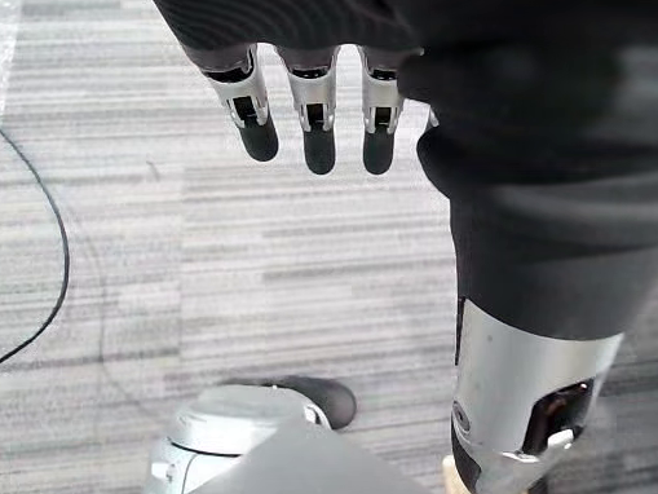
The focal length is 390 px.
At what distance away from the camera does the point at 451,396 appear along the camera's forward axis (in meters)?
0.524

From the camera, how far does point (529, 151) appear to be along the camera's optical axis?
0.193 ft

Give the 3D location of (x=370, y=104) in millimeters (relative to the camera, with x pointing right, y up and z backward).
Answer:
(17, 58, -162)

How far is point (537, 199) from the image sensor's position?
0.062 metres

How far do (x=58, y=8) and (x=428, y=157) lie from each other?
37.63 inches

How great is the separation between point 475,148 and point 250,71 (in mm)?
94

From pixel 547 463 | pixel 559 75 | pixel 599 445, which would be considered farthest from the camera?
pixel 599 445

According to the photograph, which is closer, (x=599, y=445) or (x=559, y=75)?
(x=559, y=75)

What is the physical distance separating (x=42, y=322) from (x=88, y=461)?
0.199m

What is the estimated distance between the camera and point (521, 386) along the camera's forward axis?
84mm

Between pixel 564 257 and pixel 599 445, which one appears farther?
pixel 599 445

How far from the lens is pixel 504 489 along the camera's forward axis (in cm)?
10.8

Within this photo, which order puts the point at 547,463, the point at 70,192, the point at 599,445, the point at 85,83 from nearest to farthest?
the point at 547,463
the point at 599,445
the point at 70,192
the point at 85,83

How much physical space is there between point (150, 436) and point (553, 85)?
1.953 ft

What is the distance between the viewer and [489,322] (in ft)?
0.270

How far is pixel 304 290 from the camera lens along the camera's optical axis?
1.899 ft

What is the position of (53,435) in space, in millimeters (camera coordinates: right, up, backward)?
(-353, -243, -522)

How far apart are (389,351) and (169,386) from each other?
303 millimetres

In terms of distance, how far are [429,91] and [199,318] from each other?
0.554m

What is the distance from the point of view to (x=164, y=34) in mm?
750

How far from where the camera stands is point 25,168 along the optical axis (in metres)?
0.652

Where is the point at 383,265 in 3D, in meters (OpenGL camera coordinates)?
(0.084, -0.029, -0.592)

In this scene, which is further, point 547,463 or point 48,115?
point 48,115
